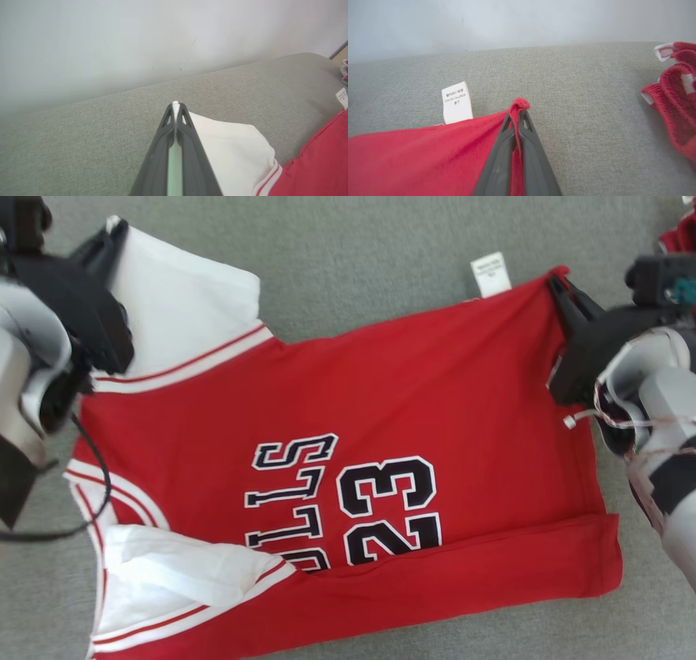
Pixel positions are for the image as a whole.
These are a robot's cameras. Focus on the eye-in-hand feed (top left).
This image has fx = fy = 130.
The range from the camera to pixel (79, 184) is 13.0 cm.
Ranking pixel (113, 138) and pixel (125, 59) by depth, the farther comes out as pixel (125, 59).
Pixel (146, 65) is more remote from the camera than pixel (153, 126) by 17.1 cm.
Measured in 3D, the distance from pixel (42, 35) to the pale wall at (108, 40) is 11.3 cm.
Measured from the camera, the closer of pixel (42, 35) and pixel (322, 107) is pixel (42, 35).
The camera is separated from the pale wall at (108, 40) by 27.8 cm.
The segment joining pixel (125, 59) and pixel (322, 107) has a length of 47.3 cm.
